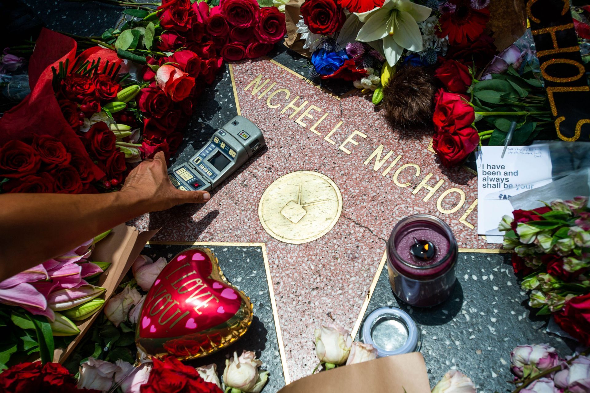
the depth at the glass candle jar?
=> 801 millimetres.
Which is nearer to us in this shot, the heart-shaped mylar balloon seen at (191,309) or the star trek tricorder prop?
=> The heart-shaped mylar balloon.
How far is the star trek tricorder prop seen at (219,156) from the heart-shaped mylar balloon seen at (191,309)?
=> 364 millimetres.
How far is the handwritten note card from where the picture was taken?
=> 969 millimetres.
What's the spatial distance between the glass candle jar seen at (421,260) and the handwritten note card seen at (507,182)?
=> 284 millimetres.
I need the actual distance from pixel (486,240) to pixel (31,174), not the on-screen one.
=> 783 millimetres.
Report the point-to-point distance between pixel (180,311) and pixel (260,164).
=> 377 millimetres.
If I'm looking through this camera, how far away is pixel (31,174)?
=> 905 millimetres.
